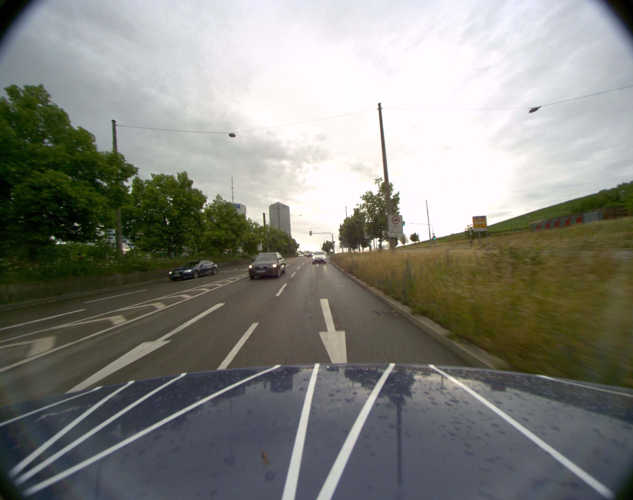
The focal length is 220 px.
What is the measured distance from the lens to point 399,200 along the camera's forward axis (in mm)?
22445

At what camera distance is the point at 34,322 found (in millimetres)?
6736

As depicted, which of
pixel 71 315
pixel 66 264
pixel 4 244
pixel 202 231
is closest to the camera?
pixel 71 315

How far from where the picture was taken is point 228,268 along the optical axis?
28.5 meters

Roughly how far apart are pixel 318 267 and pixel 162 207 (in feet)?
49.0

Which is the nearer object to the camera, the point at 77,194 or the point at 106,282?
the point at 77,194

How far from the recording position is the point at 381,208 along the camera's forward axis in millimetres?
22606

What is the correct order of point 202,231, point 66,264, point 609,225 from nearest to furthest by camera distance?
point 66,264 → point 202,231 → point 609,225

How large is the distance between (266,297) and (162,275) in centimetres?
1475

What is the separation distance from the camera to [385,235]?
865 inches

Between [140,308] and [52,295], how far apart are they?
8.05 m

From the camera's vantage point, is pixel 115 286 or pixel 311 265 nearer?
pixel 115 286

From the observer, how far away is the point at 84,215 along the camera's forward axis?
1137 cm

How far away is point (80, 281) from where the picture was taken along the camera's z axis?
12409 mm

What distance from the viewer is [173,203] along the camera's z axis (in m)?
21.6

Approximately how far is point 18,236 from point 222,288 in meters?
10.2

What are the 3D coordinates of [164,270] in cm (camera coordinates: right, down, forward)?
(-1288, 153, 1864)

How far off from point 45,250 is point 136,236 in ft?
20.0

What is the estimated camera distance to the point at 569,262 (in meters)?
5.04

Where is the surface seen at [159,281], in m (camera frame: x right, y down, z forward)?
(-12.16, 2.21, 17.09)

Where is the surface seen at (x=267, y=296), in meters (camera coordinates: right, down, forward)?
(-1.91, 1.69, 8.47)

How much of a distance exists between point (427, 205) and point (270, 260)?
48.7 metres

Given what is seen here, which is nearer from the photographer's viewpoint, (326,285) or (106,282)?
(326,285)
